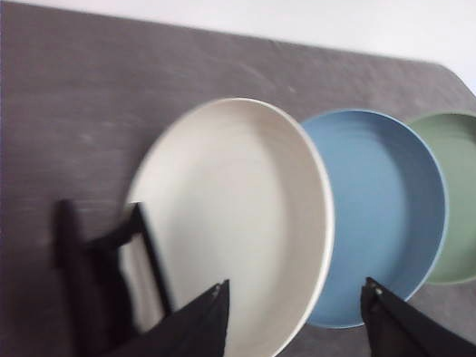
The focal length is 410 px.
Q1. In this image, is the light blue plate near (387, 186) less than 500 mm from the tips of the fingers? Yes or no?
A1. yes

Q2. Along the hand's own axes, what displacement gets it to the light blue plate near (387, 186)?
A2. right: 83 mm; down: 40 mm; forward: 246 mm

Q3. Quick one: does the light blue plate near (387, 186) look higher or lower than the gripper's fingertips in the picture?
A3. higher

